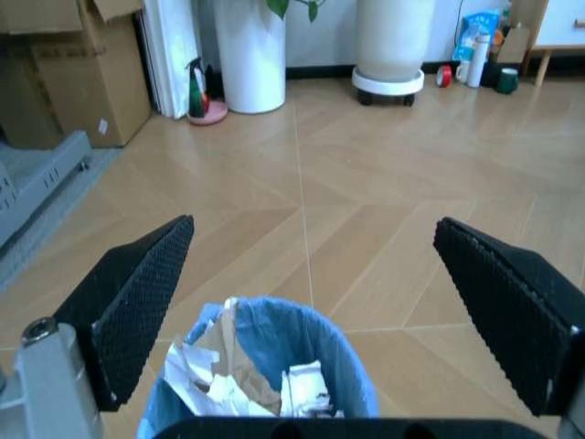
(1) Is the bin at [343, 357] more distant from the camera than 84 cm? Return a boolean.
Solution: False
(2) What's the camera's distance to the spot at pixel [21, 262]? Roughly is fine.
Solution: 86 cm.
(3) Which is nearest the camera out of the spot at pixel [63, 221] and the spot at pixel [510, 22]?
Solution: The spot at pixel [63, 221].
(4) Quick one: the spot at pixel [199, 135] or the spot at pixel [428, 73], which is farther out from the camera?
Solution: The spot at pixel [428, 73].
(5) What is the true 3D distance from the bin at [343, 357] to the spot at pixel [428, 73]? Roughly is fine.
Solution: 209 cm.
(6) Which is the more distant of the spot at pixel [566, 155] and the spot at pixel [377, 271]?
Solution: The spot at pixel [566, 155].
